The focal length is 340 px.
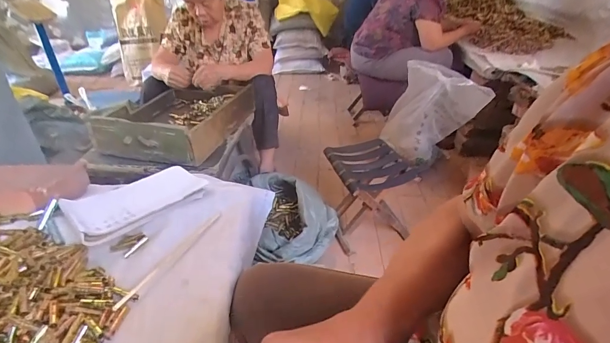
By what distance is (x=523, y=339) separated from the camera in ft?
0.605

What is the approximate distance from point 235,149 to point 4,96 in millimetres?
674

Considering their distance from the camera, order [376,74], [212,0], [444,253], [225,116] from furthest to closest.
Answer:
[376,74] → [212,0] → [225,116] → [444,253]

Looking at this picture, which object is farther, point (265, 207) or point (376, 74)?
point (376, 74)

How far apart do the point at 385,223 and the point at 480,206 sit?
967mm

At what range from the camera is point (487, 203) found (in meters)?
0.297

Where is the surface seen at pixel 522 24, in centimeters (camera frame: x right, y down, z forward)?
(128.3, -86.9, 199.4)

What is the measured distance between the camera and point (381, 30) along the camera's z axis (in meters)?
1.774

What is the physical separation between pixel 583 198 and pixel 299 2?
2.769 m

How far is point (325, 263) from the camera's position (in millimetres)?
1179

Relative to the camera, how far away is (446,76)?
1318mm

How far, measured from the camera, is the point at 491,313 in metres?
0.207

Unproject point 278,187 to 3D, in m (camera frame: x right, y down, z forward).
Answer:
(-0.102, 0.063, 1.305)

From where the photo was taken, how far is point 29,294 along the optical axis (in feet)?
1.385

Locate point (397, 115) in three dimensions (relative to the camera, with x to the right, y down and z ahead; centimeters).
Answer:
(42.7, -26.0, 155.7)

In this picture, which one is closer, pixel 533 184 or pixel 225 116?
pixel 533 184

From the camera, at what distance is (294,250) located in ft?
3.610

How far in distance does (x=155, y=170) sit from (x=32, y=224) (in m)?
0.424

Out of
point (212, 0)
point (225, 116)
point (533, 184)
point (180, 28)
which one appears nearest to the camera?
point (533, 184)

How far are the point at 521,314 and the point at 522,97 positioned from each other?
1.526 m

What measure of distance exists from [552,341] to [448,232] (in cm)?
18.0

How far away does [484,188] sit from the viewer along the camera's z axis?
303 millimetres

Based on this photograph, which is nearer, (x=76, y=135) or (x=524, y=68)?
(x=76, y=135)
